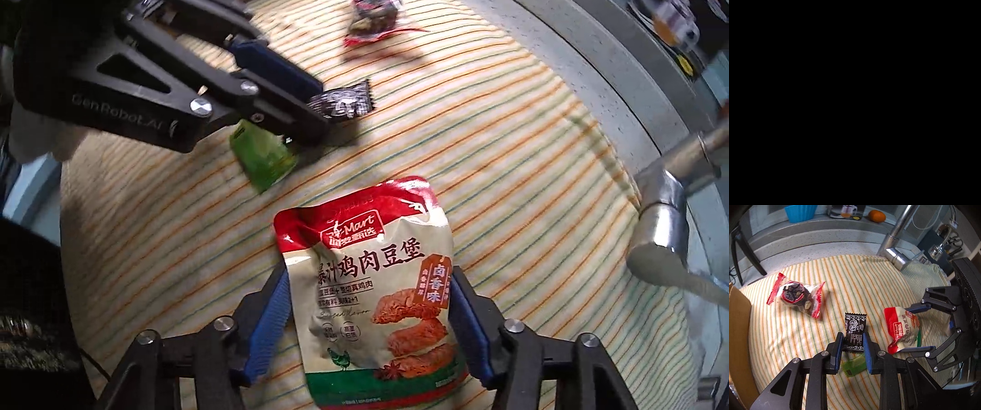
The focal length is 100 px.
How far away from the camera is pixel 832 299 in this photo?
146mm

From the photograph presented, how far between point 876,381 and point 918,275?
30.6cm

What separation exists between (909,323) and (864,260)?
0.162 meters

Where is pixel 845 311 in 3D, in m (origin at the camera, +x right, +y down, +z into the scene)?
(-0.012, 0.003, 0.142)

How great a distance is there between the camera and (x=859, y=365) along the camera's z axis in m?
0.115

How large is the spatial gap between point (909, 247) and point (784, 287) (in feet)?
1.922

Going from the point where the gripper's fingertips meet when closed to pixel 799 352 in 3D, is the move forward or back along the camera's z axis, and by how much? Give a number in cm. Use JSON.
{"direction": "back", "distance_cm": 2.6}

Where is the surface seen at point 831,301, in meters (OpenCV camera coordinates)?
(-0.033, -0.012, 0.144)

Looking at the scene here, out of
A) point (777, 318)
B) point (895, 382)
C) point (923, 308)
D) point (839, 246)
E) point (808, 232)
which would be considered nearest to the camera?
point (895, 382)

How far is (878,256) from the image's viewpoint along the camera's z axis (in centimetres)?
22.2

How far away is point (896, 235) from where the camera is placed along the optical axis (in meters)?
0.165

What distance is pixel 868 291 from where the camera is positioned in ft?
0.549

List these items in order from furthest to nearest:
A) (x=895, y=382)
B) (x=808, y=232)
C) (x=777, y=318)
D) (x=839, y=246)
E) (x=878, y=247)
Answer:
1. (x=878, y=247)
2. (x=839, y=246)
3. (x=808, y=232)
4. (x=777, y=318)
5. (x=895, y=382)

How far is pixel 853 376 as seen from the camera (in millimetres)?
110

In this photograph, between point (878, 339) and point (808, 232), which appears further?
point (808, 232)

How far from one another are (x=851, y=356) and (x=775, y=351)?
0.109 meters

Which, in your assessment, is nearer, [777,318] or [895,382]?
[895,382]

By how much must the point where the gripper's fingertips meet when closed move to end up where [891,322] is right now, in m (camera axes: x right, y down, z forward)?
(0.059, -0.015, 0.009)

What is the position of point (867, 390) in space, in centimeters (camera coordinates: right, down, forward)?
(2.1, 11.7, 10.4)

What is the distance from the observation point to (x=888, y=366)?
0.061 metres

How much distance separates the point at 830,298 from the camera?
0.145 meters

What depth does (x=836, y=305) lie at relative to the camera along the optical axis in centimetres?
14.3

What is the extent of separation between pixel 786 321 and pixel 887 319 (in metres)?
0.152

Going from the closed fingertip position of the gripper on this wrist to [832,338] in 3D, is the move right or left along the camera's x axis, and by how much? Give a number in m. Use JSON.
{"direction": "left", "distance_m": 0.027}

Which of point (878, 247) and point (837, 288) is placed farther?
point (878, 247)

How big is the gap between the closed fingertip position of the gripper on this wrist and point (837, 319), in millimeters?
31

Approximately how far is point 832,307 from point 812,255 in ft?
0.626
